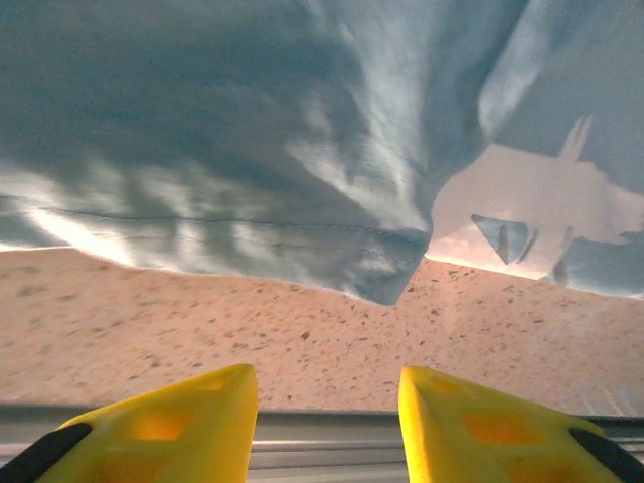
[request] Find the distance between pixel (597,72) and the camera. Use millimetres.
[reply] 106 mm
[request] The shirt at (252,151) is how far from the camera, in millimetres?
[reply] 96 mm
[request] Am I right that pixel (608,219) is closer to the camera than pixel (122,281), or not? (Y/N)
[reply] N
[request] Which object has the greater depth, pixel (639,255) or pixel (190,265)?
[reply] pixel (639,255)
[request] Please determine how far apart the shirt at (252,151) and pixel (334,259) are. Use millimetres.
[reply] 39 mm
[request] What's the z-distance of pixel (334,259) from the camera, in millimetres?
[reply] 114 mm
